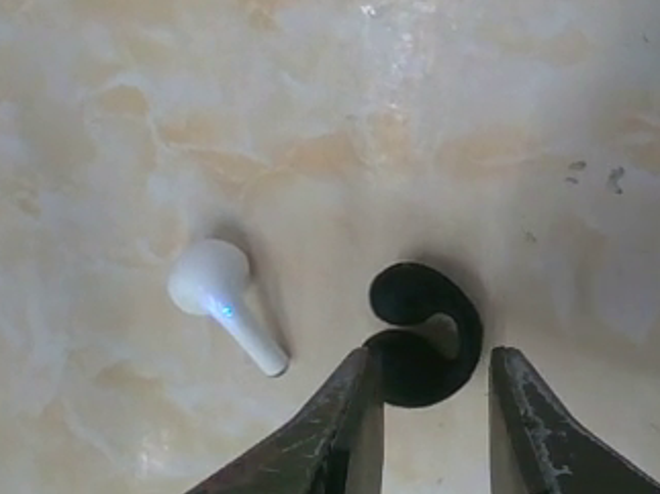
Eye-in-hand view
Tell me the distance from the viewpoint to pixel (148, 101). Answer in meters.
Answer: 0.191 meters
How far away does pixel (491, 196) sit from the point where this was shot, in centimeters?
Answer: 15.3 centimeters
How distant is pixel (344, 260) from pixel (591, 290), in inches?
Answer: 2.0 inches
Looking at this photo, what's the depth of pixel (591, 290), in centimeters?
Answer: 14.8 centimeters
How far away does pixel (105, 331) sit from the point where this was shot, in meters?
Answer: 0.223 meters
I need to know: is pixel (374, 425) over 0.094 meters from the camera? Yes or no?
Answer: yes
